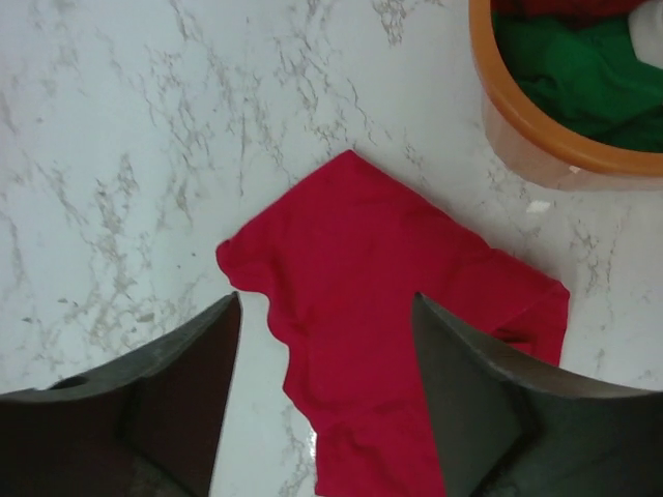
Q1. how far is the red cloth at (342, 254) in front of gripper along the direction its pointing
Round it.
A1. 6 inches

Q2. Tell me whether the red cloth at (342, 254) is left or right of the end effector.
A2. Right

